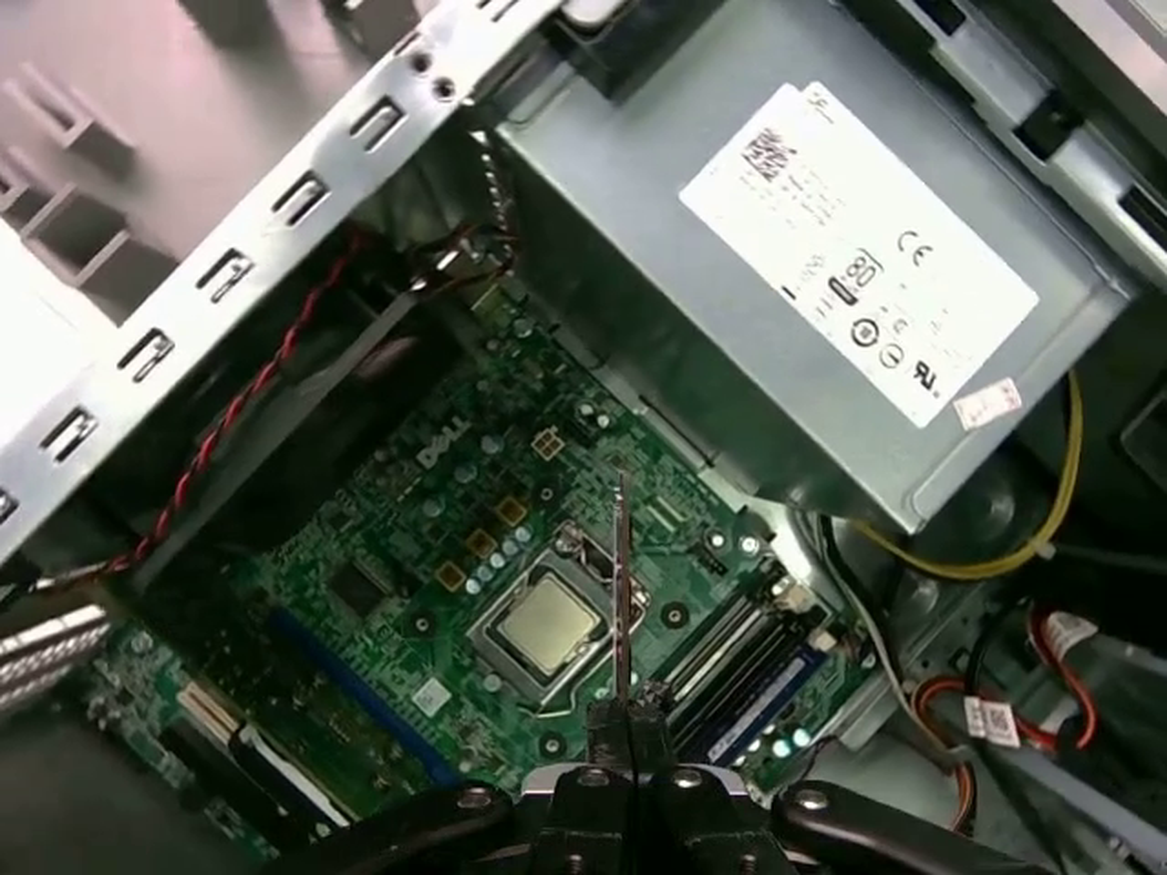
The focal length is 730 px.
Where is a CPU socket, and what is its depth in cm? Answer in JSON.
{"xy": [544, 633], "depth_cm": 29.8}
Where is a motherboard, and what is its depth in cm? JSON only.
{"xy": [420, 646], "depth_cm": 30.2}
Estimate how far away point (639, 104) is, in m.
0.164
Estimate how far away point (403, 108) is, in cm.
14.8
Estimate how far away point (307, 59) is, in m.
0.309
